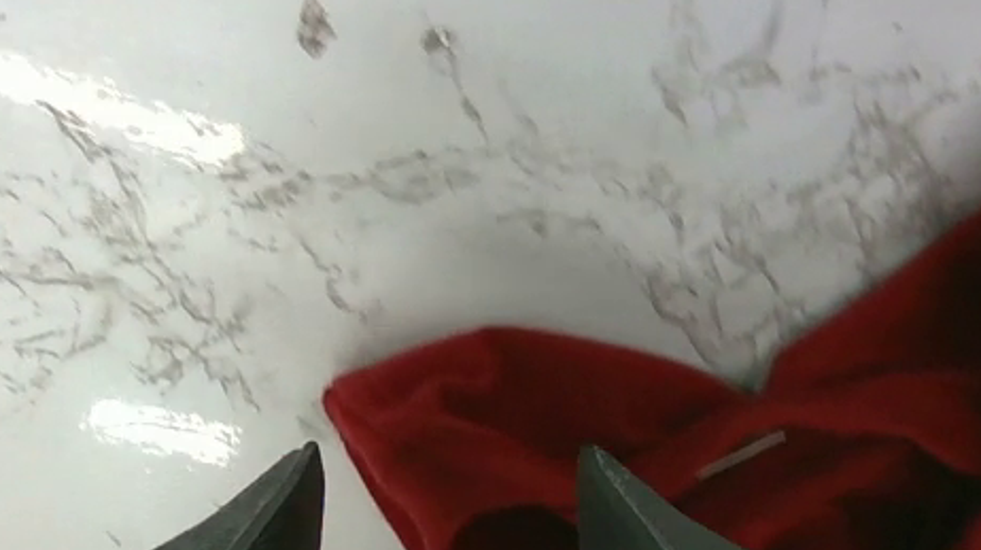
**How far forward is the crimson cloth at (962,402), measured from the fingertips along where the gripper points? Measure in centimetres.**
Approximately 2.3 cm.

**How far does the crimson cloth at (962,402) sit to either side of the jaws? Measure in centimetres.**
Close to 10.7 cm to the right.

